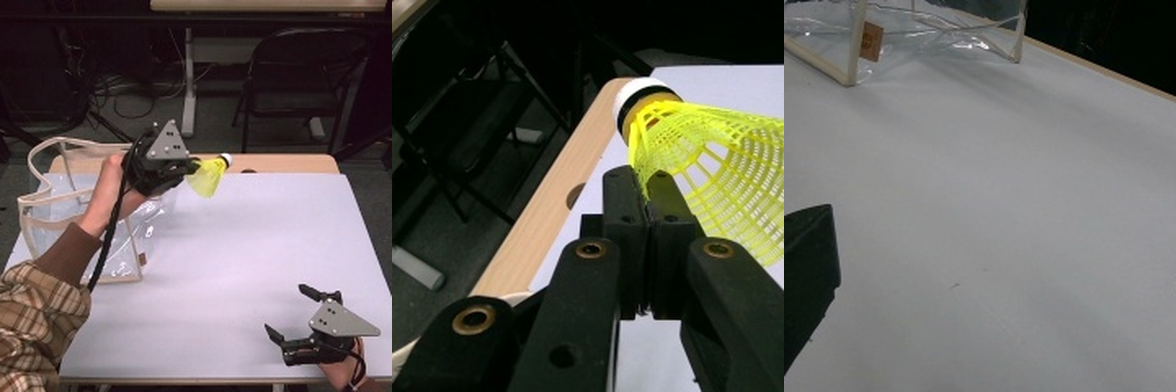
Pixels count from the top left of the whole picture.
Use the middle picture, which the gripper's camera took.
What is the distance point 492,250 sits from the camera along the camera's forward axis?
141.3 centimetres

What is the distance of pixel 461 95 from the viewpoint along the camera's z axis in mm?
1314

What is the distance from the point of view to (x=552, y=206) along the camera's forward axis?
523mm

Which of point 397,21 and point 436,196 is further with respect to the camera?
point 436,196

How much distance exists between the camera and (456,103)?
1.290m

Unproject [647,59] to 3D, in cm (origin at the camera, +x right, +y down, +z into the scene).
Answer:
(26.0, -59.0, 151.7)

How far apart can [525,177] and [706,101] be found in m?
1.160

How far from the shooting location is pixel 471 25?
109.0 cm

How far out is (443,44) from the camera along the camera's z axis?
0.974 m

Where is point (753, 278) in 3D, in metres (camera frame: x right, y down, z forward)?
(0.031, 0.015, 0.063)

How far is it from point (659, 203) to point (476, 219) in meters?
1.549

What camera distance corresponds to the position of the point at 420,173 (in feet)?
6.431

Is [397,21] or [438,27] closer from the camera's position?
[438,27]

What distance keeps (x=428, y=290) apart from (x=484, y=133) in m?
0.710

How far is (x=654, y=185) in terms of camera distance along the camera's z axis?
0.103 m

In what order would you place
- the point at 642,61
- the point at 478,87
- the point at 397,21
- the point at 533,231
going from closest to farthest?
the point at 533,231
the point at 397,21
the point at 478,87
the point at 642,61

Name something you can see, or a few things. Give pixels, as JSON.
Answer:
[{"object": "shuttlecock", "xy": [737, 175]}]

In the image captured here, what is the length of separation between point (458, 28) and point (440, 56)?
0.396ft
